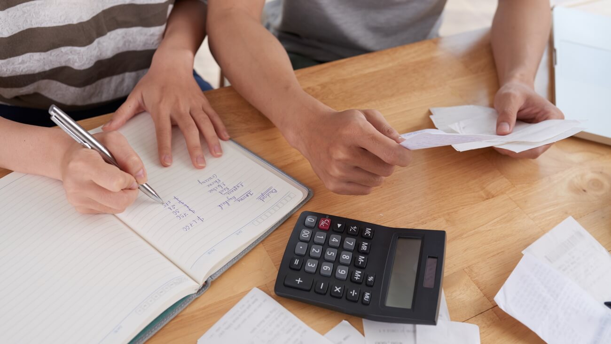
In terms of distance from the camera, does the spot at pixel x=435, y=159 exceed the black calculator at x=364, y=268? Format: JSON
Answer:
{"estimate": true}
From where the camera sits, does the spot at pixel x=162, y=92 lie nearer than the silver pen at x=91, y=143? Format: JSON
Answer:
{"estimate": false}
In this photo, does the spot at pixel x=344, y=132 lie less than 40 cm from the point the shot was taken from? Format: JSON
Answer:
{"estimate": false}
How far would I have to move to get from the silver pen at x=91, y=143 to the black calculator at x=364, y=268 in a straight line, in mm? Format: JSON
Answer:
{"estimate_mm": 268}
